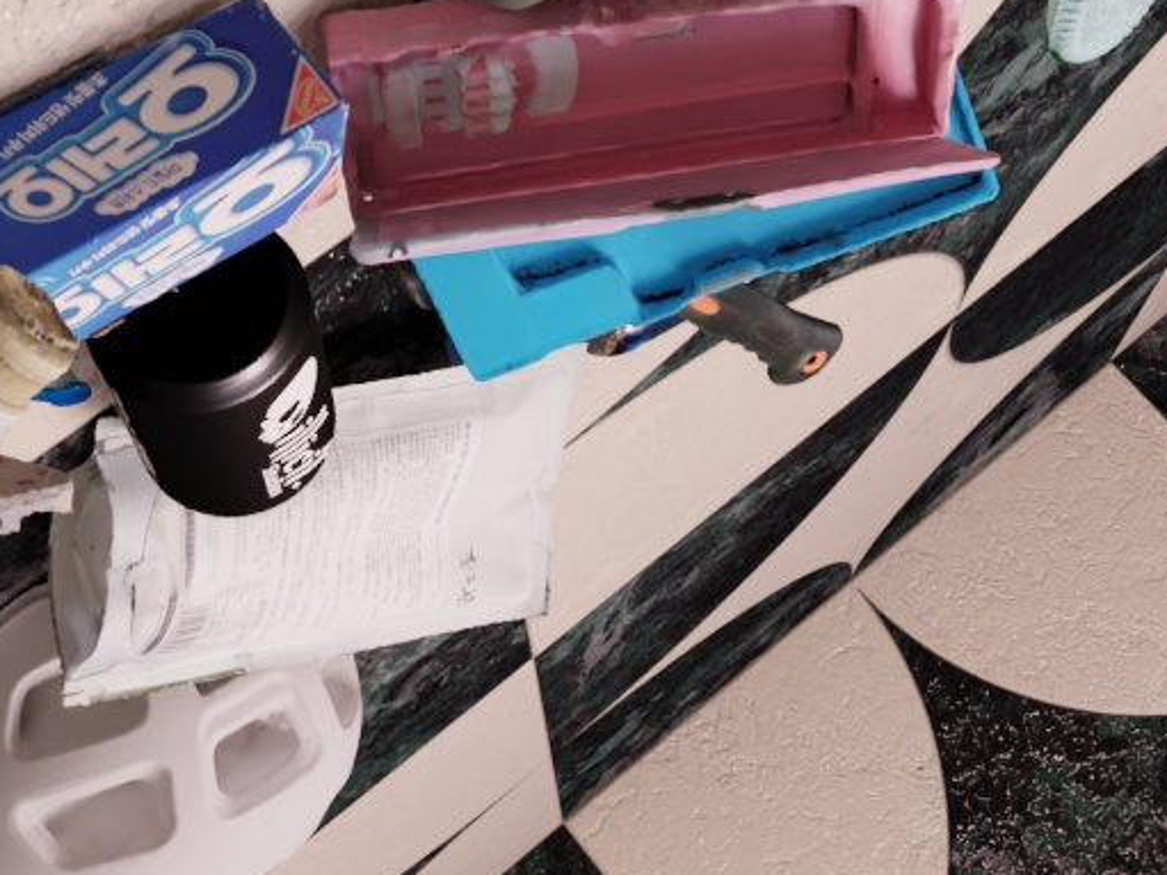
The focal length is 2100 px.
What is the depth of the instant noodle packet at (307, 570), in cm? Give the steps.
Edges: (48, 570), (552, 492)
Physical size ≈ 23.4 cm
Size in the image = √((552 - 48)² + (570 - 492)²) = 510 px
Distance from the camera = focal length × physical size / size in the image = 2100 × 23.4 / 510 = 96.4 cm
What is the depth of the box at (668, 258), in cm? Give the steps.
Edges: (422, 290), (993, 198)
Physical size ≈ 23.9 cm
Size in the image = √((993 - 422)² + (290 - 198)²) = 578 px
Distance from the camera = focal length × physical size / size in the image = 2100 × 23.9 / 578 = 86.8 cm
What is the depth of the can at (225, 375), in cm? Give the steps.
Edges: (176, 288), (286, 501)
Physical size ≈ 9.2 cm
Size in the image = √((286 - 176)² + (501 - 288)²) = 240 px
Distance from the camera = focal length × physical size / size in the image = 2100 × 9.2 / 240 = 80.5 cm
